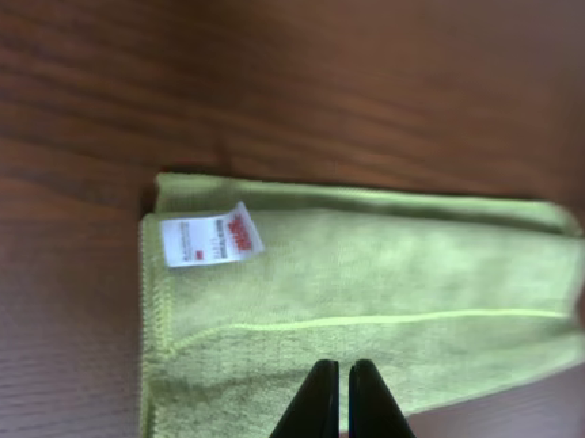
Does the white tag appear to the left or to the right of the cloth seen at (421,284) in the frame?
left
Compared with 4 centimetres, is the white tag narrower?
yes
